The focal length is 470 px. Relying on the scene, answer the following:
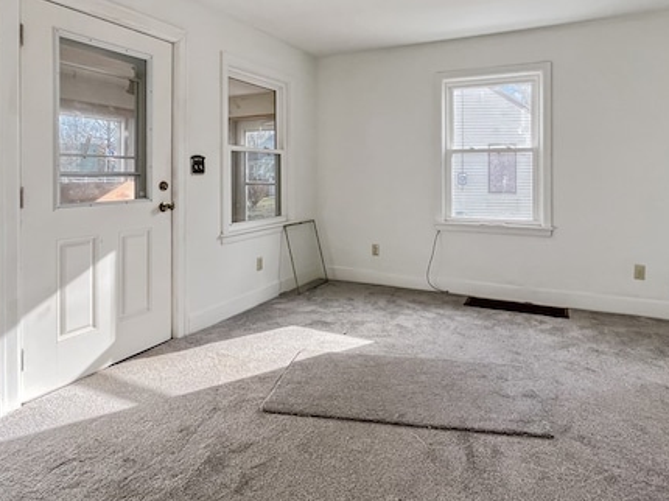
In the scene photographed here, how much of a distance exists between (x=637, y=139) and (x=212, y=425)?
3.68 metres

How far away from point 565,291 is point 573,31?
219 cm

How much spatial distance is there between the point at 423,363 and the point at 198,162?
6.92ft

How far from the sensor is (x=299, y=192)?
4.81 m

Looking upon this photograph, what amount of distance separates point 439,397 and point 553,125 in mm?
2682

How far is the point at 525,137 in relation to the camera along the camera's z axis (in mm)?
4112

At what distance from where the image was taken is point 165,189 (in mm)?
3239

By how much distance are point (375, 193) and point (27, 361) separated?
3.25 meters

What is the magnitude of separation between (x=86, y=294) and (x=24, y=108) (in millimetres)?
1056

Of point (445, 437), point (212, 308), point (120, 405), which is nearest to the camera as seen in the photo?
point (445, 437)

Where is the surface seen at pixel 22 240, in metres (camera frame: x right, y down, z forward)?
(-1.56, -0.06, 2.44)

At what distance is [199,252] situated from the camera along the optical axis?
11.7ft

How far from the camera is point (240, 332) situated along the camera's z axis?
356 centimetres

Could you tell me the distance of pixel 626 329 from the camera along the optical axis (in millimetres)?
3472

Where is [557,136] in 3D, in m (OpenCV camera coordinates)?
(1.91, -0.98, 3.91)

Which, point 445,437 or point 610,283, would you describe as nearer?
point 445,437

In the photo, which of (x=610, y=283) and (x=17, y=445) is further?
(x=610, y=283)

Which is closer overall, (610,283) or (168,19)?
(168,19)

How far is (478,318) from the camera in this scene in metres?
3.81

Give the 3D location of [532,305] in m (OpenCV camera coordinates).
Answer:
(1.75, 0.48, 4.12)

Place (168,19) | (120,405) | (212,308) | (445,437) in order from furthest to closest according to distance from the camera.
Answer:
(212,308) > (168,19) > (120,405) > (445,437)

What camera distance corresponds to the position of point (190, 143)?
340 cm

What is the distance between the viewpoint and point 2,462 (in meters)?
2.01
